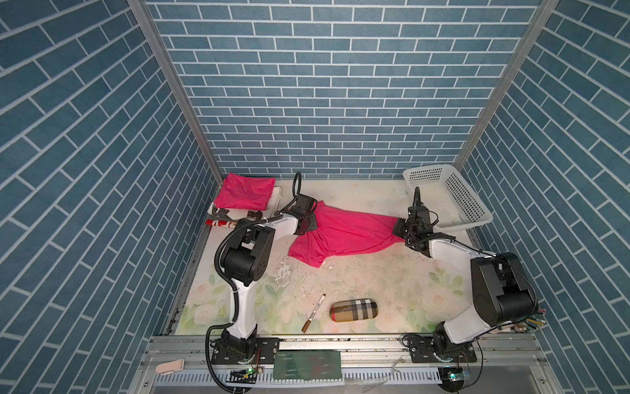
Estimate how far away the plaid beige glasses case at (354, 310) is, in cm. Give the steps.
Endpoints: (329, 312), (378, 308)
Real size ≈ 16.5 cm
Size in pixels = √((378 − 329)² + (312 − 308)²) = 49 px
Focal length ≈ 240 px
Depth = focal length × real size ÷ size in pixels = 240 × 16.5 ÷ 49 = 80.8 cm
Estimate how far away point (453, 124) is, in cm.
103.6
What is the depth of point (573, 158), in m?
0.656
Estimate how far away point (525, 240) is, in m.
0.812
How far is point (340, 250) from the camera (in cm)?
98.5
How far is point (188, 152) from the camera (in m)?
0.990
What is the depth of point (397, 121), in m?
1.018
